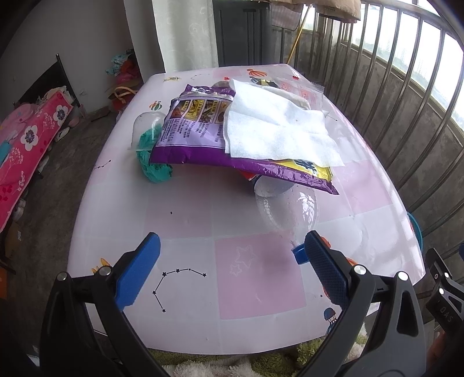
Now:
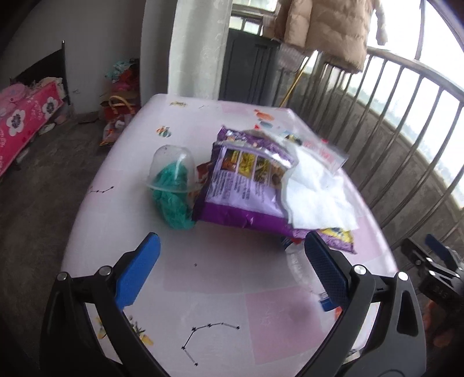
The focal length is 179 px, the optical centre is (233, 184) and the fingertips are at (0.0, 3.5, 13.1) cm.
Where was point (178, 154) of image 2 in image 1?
[153, 118]
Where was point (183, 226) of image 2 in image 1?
[156, 177]
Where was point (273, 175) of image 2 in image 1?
[220, 114]
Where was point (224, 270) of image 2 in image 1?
[195, 216]
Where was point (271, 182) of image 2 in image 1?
[217, 119]
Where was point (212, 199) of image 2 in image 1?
[160, 144]
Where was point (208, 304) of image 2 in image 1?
[178, 249]
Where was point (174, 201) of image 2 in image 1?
[146, 156]
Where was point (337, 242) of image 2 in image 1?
[305, 176]
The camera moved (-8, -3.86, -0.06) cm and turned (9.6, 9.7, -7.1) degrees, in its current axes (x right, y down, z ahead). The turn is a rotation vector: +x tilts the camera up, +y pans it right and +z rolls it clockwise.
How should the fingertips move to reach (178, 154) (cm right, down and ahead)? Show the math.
In image 1: (153, 118)
Lens distortion: too large to triangulate
Depth by eye ≈ 24.3 cm
Right of the camera ≈ -7.7 cm
Down from the camera ≈ -4.3 cm
From the fingertips = (right, down, depth) - fingertips = (-7.7, -4.3, 24.3) - (0.0, 3.5, 13.1) = (-7.7, -7.8, 11.2) cm
Would closing now pinch that exact spot? no
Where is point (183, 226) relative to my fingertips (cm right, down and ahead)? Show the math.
In image 1: (156, 177)
Lens distortion: small
Corrected for the turn = (156, 177) rotated by (-9.6, -9.7, 7.1) degrees = (116, 195)
Disparity in x = 116 - 183 = -67 px
Pixels from centre = 116 - 233 = -117 px
Depth = (focal length × move right - pixels from centre × move ahead) / disparity = (179 × (-8) - (-117) × (-0.06)) / (-67) = (-1432 - 7.02) / (-67) = -1439.02 / (-67) = 21.5 cm
Right of the camera ≈ -6.2 cm
Down from the camera ≈ 5.3 cm
From the fingertips = (right, down, depth) - fingertips = (-6.2, 5.3, 21.5) - (0.0, 3.5, 13.1) = (-6.2, 1.8, 8.4) cm
Would closing now pinch that exact spot? no
